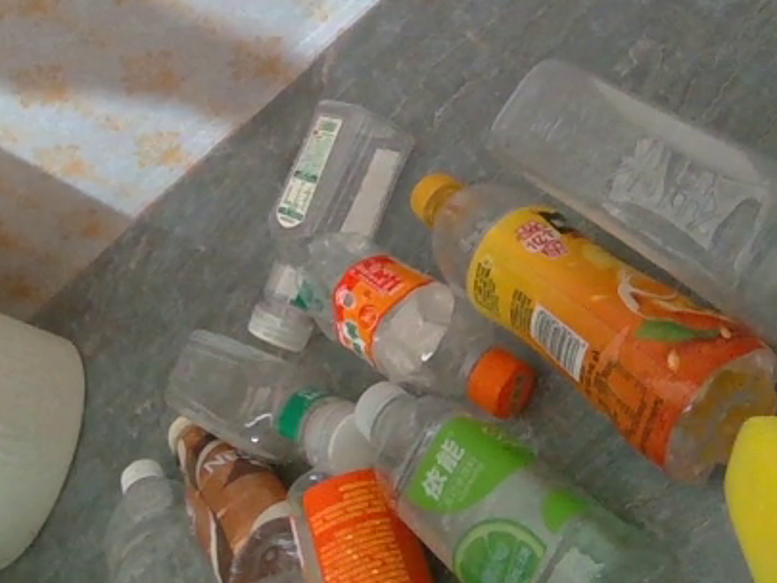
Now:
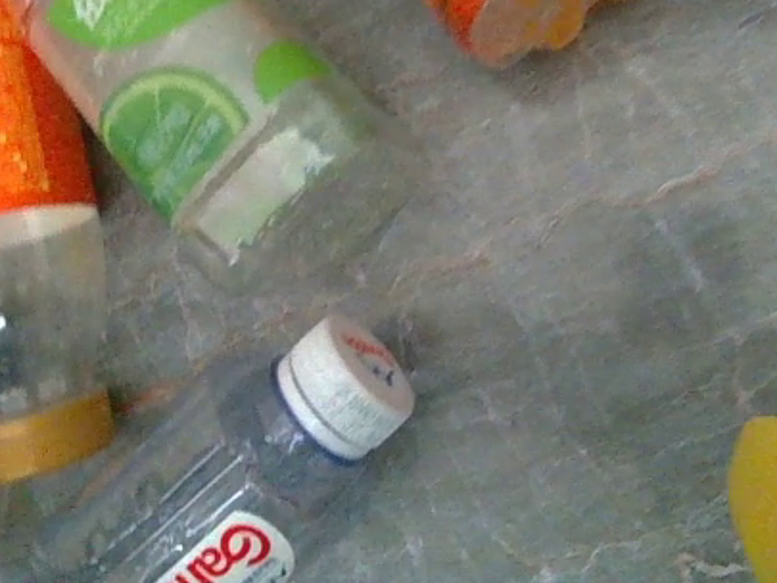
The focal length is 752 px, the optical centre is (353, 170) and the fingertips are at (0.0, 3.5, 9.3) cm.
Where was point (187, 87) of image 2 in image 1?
[503, 530]
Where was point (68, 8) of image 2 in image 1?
[420, 489]
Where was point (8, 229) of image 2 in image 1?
out of view
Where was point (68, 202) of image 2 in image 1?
out of view
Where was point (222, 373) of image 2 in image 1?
out of view
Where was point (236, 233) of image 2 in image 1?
out of view
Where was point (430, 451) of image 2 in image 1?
out of view
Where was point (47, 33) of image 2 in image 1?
[409, 506]
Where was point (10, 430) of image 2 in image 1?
out of view
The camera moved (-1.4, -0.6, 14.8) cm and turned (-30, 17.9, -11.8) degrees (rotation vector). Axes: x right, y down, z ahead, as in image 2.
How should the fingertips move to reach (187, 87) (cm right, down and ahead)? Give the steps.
In image 1: (503, 530)
Lens distortion: small
Without the rotation = (503, 530) rotated by (30, -17.9, 11.8) degrees = (229, 108)
Shift in x = 229 − 187 = 42 px
Pixels from centre = 229 − 353 = -124 px
Depth = (focal length × move right − pixels from centre × move ahead) ÷ shift = (752 × (-1.4) − (-124) × 14.8) ÷ 42 = (-1052.8 − (-1835.2)) ÷ 42 = 782.4 ÷ 42 = 18.6 cm
Right of the camera = (x − centre x) × depth ÷ focal length = (187 − 353) × 18.6 ÷ 752 = -4.1 cm
Down from the camera = (y − centre y) × depth ÷ focal length = (87 − 170) × 18.6 ÷ 752 = -2.1 cm
From the fingertips = (right, down, depth) − fingertips = (-4.1, -2.1, 18.6) − (0.0, 3.5, 9.3) = (-4.1, -5.6, 9.3) cm
Would the fingertips close on that exact spot? no
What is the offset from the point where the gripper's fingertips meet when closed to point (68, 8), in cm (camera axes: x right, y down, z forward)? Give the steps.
In image 1: (420, 489)
Lens distortion: small
Without the rotation = (420, 489) rotated by (30, -17.9, 11.8) degrees = (158, 62)
Shift in x = 158 − 68 = 90 px
Pixels from centre = 158 − 353 = -195 px
Depth = (focal length × move right − pixels from centre × move ahead) ÷ shift = (752 × (-1.4) − (-195) × 14.8) ÷ 90 = (-1052.8 − (-2886)) ÷ 90 = 1833.2 ÷ 90 = 20.4 cm
Right of the camera = (x − centre x) × depth ÷ focal length = (68 − 353) × 20.4 ÷ 752 = -7.7 cm
Down from the camera = (y − centre y) × depth ÷ focal length = (8 − 170) × 20.4 ÷ 752 = -4.4 cm
From the fingertips = (right, down, depth) − fingertips = (-7.7, -4.4, 20.4) − (0.0, 3.5, 9.3) = (-7.7, -7.9, 11.1) cm
Would the fingertips close on that exact spot? no
